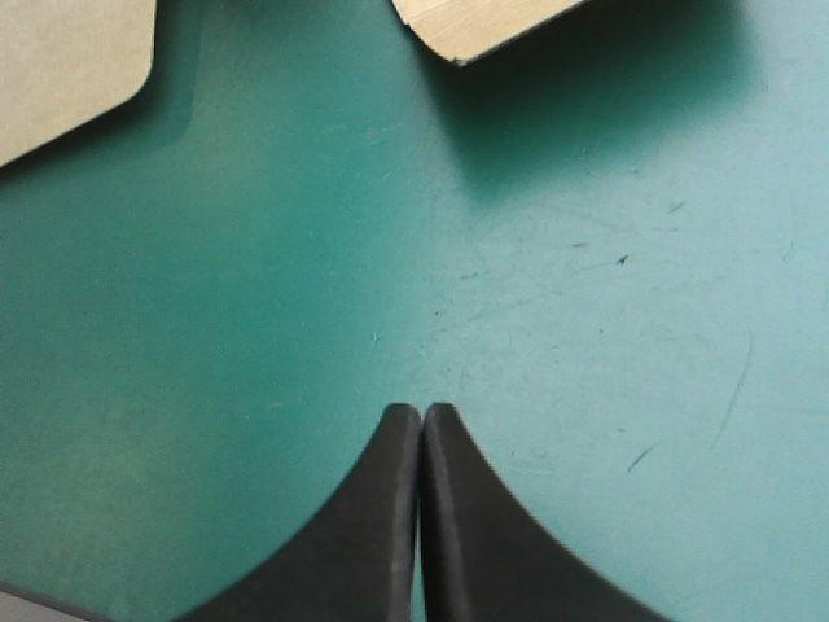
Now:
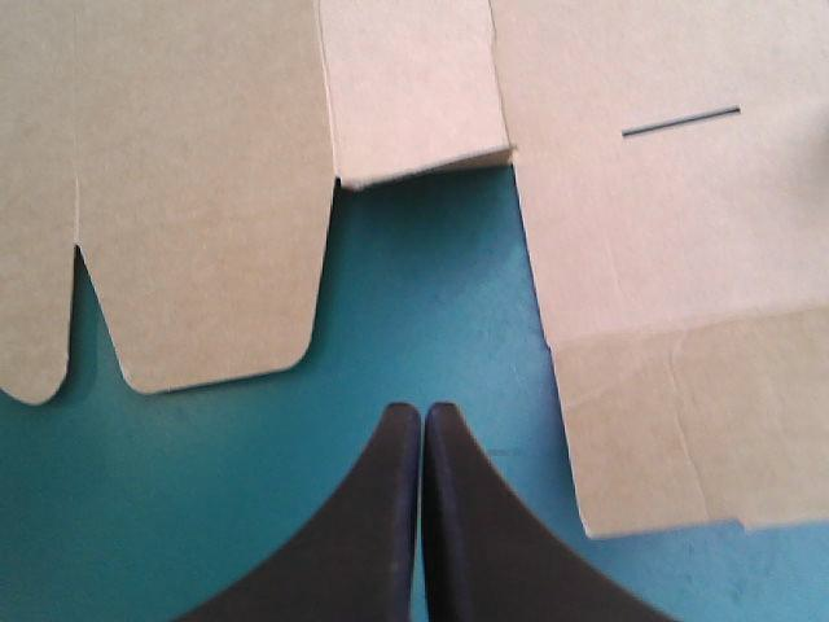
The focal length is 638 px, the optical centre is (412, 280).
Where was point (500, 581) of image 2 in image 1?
on the gripper
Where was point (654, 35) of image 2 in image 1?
out of view
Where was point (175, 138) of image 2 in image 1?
out of view
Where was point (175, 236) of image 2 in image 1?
out of view
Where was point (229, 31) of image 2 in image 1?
out of view
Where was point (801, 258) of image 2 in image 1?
out of view
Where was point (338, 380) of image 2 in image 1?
[192, 113]
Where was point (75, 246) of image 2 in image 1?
out of view
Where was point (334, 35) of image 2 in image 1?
out of view
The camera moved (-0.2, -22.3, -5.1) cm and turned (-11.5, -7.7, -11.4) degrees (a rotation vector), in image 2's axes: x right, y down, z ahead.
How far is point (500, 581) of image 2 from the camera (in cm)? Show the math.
Same point in image 1: it moves with the camera, so can't triangulate
Depth ≈ 6.6 cm
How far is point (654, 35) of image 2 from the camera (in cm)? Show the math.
Same point in image 1: out of view, so can't triangulate
Depth ≈ 36.8 cm
